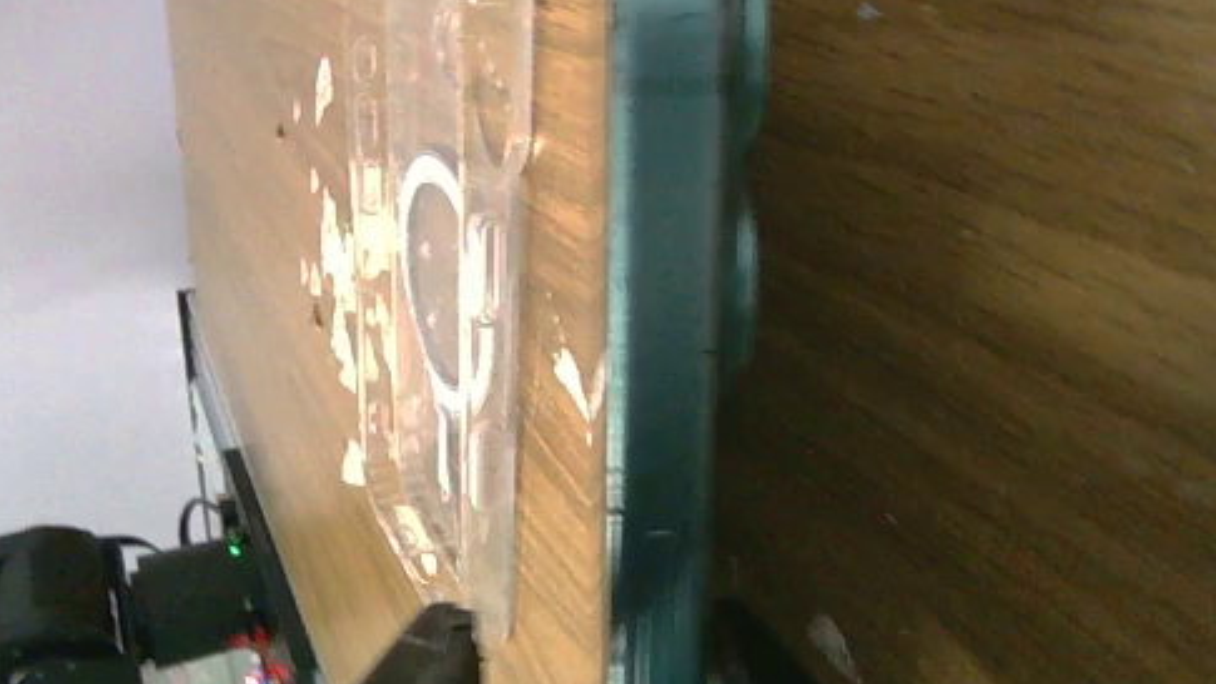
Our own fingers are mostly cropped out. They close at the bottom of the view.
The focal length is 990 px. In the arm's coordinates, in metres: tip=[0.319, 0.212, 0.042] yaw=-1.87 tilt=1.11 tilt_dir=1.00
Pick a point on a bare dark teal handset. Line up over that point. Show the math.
Bare dark teal handset: pixel (685, 36)
Spot straight below the gripper: (838, 579)
Gap right in the picture: about 0.022 m (as if seen from straight overhead; perspective puts the point's pixel left of the landing spot)
Gap up in the picture: about 0.057 m
Picture right, in the arm's axes = (cos(yaw), sin(yaw)) = (cos(-1.87), sin(-1.87)) = (-0.295, -0.956)
Picture up, in the arm's axes = (-sin(yaw), cos(yaw)) = (0.956, -0.295)
Move = gap right * picture right + gap up * picture up = 0.022 * (-0.295, -0.956) + 0.057 * (0.956, -0.295) = (0.048, -0.038) m
New position = tip + move = (0.319, 0.212) + (0.048, -0.038) = (0.367, 0.174) m
Distance to move = sqrt(0.048^2 + (-0.038)^2) = 0.061 m
Lined up before the move (within 0.02 m)? 0.061 >= 0.02, so no
